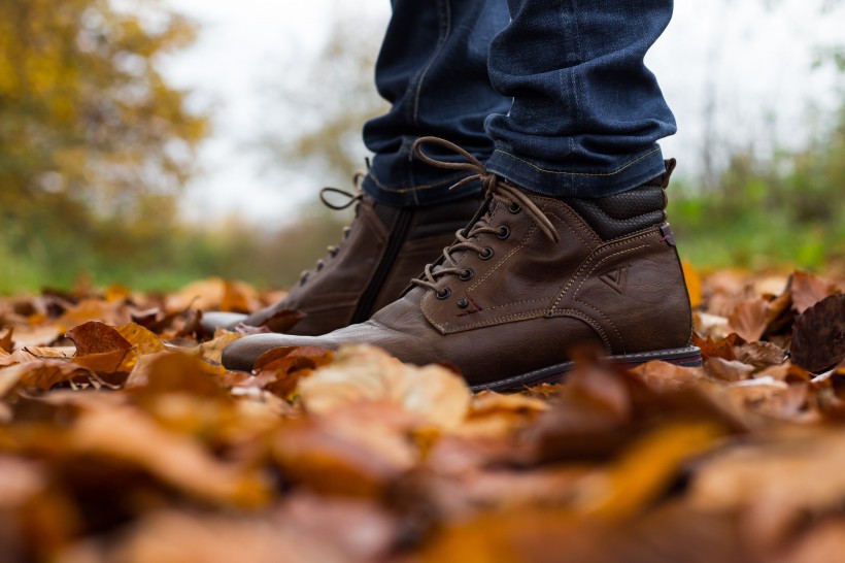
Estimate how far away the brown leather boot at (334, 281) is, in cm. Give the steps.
Opposite edges: (203, 323), (480, 197)
True size: about 22.2 cm
Apparent size = sqrt((480 - 203)^2 + (323 - 197)^2) = 304 px
Focal length: about 1240 px
Distance from the camera = focal length * true size / apparent size = 1240 * 22.2 / 304 = 90.6 cm
